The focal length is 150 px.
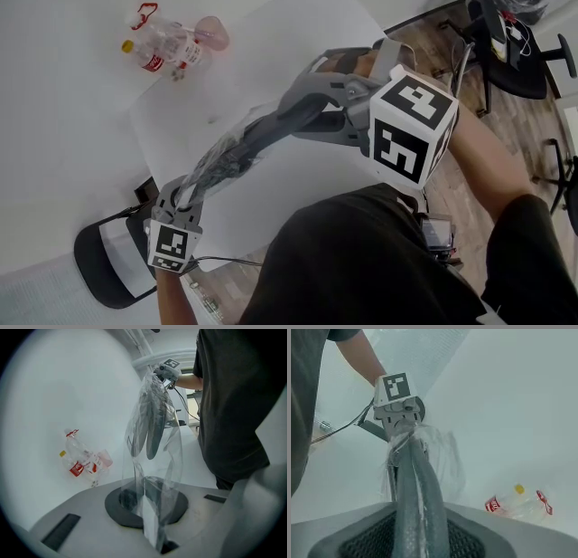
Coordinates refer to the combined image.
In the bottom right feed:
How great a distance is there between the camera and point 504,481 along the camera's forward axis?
51.9cm

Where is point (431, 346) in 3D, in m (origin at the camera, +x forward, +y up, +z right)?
(1.072, 0.761, -0.006)

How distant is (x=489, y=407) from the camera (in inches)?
29.82

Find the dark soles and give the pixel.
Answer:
(416, 515)

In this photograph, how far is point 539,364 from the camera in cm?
55.6

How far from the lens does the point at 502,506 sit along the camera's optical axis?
0.455 metres

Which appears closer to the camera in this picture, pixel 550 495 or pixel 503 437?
pixel 550 495

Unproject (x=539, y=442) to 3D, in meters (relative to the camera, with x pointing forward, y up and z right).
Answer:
(0.463, -0.005, 0.340)

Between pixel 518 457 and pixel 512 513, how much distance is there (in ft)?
0.624

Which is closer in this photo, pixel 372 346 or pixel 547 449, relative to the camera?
pixel 547 449

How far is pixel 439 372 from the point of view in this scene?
3.886 feet

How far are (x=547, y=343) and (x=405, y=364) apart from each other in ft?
3.257

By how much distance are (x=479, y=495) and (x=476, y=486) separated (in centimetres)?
5.1

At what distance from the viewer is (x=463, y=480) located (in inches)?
28.11

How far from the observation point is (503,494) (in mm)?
494

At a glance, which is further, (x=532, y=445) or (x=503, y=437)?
(x=503, y=437)

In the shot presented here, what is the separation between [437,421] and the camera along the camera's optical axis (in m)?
1.138

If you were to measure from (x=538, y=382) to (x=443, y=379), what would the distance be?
2.593 feet
